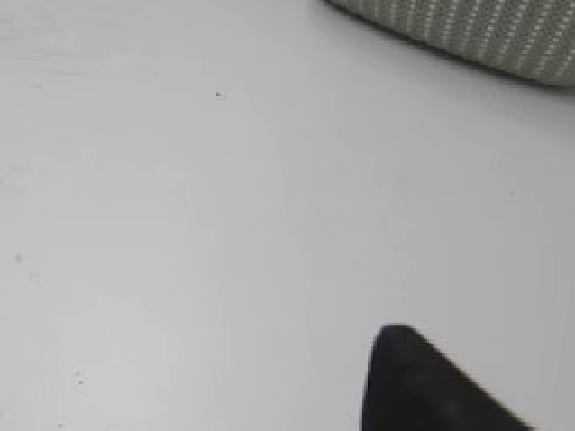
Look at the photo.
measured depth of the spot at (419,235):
43 cm.
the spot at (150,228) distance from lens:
42 cm.
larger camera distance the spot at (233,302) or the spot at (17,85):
The spot at (17,85).
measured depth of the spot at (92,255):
40 cm.
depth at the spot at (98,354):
37 cm.
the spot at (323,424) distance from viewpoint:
36 cm.
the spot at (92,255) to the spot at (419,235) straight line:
15 cm.
